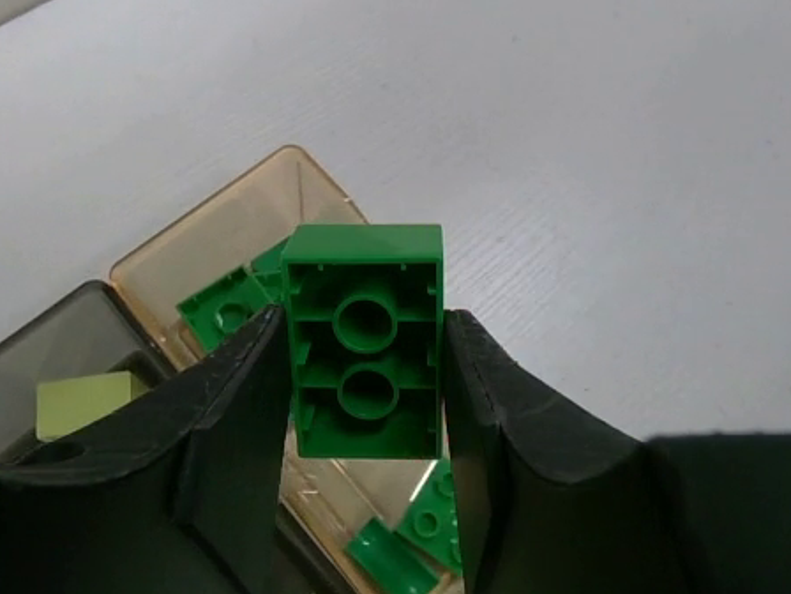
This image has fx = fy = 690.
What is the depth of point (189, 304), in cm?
27.4
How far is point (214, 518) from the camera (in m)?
0.09
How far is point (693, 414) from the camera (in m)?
0.29
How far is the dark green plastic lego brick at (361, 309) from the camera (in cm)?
14.9
